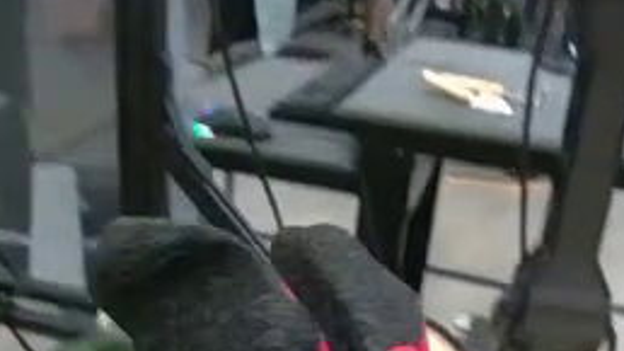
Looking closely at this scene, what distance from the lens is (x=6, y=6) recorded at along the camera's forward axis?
1.30 meters

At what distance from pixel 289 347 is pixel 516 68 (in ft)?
4.38

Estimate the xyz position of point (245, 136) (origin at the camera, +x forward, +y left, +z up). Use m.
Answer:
(1.192, 0.101, 0.055)

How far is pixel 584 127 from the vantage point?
1.884 feet

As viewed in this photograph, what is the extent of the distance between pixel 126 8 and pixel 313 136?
0.64 m

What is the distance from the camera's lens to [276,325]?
0.517 feet

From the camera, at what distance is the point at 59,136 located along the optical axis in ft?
4.59

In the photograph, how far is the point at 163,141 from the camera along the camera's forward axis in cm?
66.8

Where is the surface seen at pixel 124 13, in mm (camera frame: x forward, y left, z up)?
(634, 149, 126)

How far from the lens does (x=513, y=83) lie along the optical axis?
4.334 feet

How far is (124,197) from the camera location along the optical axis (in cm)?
68.4

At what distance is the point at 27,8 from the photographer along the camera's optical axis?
1.30 metres

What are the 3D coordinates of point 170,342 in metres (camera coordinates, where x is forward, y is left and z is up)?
(0.171, 0.032, -0.037)

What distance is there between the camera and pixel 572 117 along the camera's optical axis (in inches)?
22.92
